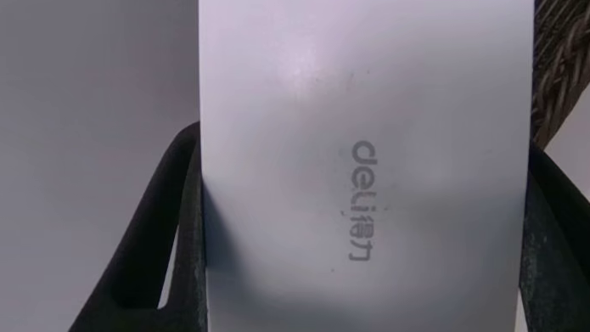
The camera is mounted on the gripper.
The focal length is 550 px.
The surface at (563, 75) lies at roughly 21 cm from the camera.
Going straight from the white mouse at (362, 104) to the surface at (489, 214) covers 3 cm.
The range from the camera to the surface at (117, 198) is 40 cm.
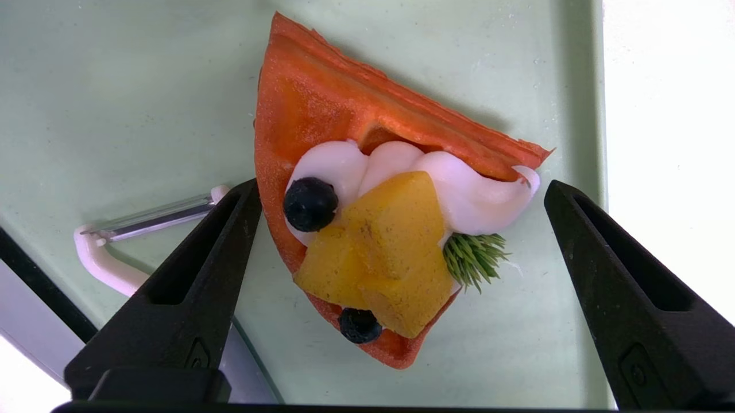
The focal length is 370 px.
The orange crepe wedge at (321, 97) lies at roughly 9 cm from the camera.
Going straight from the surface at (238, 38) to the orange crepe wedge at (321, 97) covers 5 cm.
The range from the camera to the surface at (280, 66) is 9 cm.
